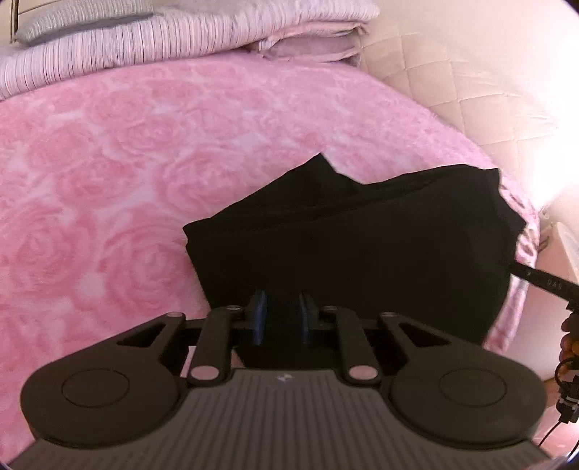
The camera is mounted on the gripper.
the point at (126, 123) depth (from camera) = 31.7 cm
the point at (327, 51)/the point at (391, 268) closer to camera = The point at (391, 268)
closer to camera (the point at (485, 333) vs the point at (95, 139)) = The point at (485, 333)
depth reading for the point at (160, 309) = 17.7 cm
distance from camera to the point at (407, 206) = 27.1 cm
